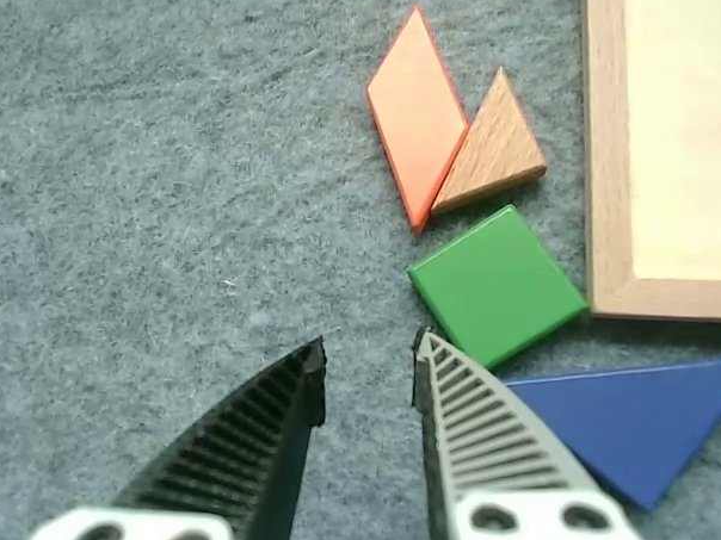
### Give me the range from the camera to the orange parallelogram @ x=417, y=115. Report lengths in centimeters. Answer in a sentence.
It's roughly 16.3 centimeters from the lens.

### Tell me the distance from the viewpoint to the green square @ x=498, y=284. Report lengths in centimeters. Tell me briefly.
About 14.6 centimeters.

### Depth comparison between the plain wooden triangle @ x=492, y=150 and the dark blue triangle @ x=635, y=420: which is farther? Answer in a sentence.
The plain wooden triangle, it's more distant.

